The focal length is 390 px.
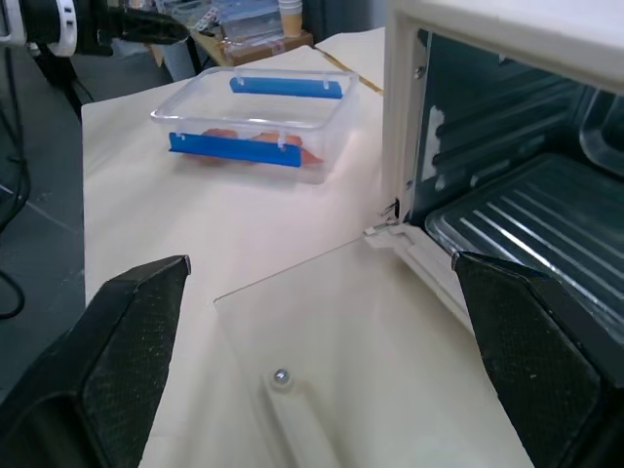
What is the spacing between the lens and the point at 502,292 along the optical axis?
80 mm

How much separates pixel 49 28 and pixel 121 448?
0.378 m

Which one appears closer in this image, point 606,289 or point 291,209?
point 606,289

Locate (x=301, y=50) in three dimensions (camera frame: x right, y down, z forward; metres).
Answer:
(-0.008, -0.317, 0.664)

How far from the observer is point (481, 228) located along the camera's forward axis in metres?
0.265

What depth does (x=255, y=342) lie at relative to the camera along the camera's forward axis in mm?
269

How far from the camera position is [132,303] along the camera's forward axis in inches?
2.73

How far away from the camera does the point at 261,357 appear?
260 millimetres

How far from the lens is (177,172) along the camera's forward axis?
1.423ft

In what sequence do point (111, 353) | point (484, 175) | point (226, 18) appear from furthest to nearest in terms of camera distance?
point (226, 18) → point (484, 175) → point (111, 353)

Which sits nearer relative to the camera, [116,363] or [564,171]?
[116,363]

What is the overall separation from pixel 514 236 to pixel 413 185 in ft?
0.246

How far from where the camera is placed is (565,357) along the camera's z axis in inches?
2.43

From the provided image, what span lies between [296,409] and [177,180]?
286 mm

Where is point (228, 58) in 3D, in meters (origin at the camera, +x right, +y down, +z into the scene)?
(-0.209, -0.470, 1.035)

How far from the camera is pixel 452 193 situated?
0.284 metres

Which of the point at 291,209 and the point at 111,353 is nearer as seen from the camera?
the point at 111,353

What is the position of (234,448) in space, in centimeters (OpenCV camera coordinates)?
(-4.1, 12.5, 21.9)

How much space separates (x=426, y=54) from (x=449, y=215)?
11.6cm

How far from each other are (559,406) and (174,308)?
0.257 feet

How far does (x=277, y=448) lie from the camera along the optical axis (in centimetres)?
21.6

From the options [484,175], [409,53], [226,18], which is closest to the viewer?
[409,53]

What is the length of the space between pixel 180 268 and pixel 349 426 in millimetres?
171
